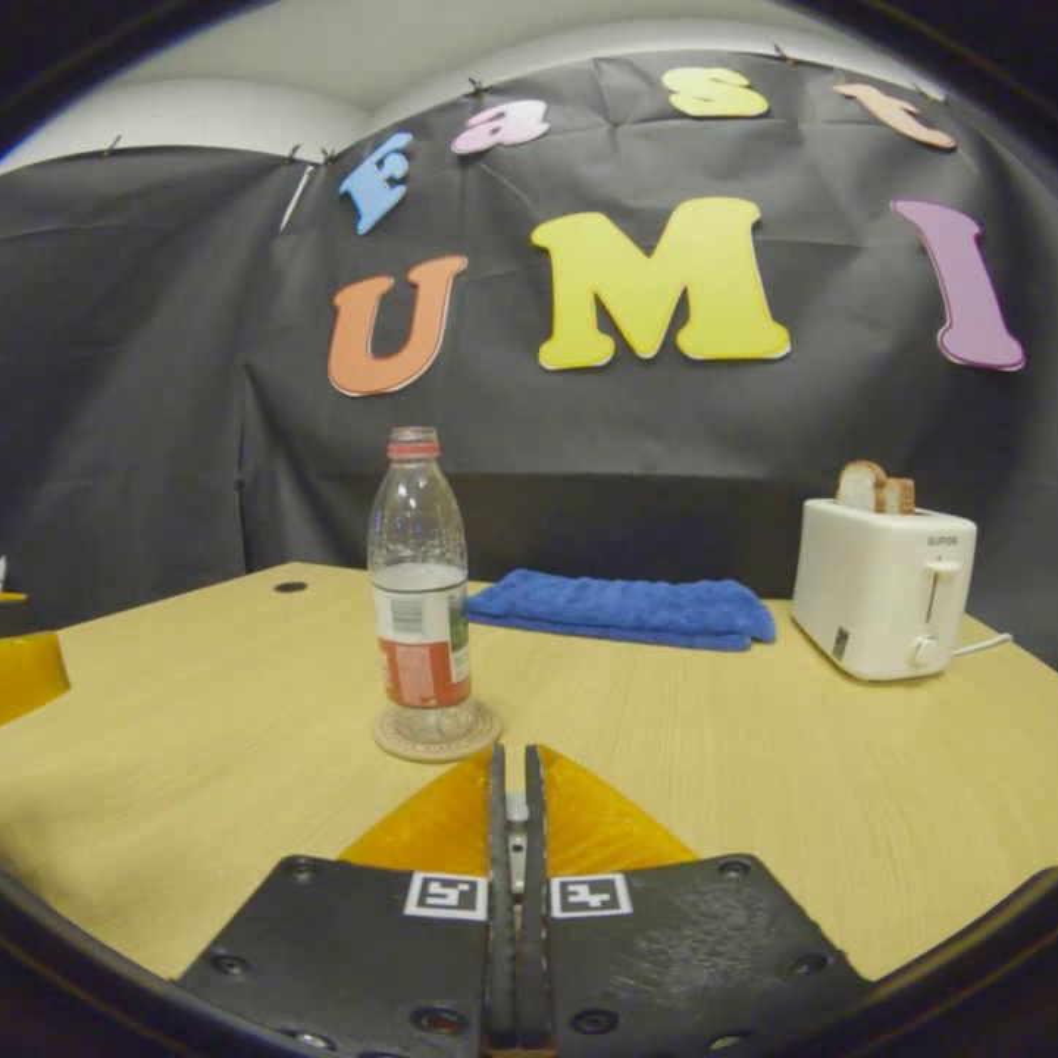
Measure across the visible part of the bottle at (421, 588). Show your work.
Actual size ~ 5.8 cm
Edges: (374, 594), (465, 584)
Size in the image = sqrt((465 - 374)**2 + (594 - 584)**2) = 92 px
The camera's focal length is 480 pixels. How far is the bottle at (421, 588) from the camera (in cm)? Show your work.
Distance from the camera = focal length * actual size / size in the image = 480 * 5.8 / 92 = 30.3 cm
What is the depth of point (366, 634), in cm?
54.5
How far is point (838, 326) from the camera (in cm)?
44.7
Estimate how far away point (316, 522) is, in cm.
97.4
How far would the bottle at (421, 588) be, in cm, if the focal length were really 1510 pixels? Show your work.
Distance from the camera = focal length * actual size / size in the image = 1510 * 5.8 / 92 = 95.2 cm
